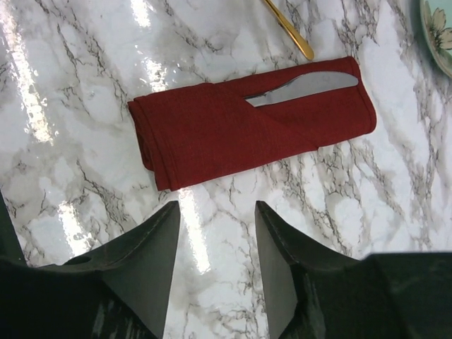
1. Along the direction of approach, how far does the silver knife located at (x=313, y=82) lie ahead of the tips? Roughly is fine.
About 0.18m
2. Along the direction of approach, how far does the flowered saucer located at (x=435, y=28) lie ahead of the tips? Roughly is fine.
About 0.29m
3. Horizontally speaking, is the flowered saucer right of the tool tip?
Yes
4. Looking at the image, does the silver knife located at (x=313, y=82) sit to the right of the end effector?
Yes
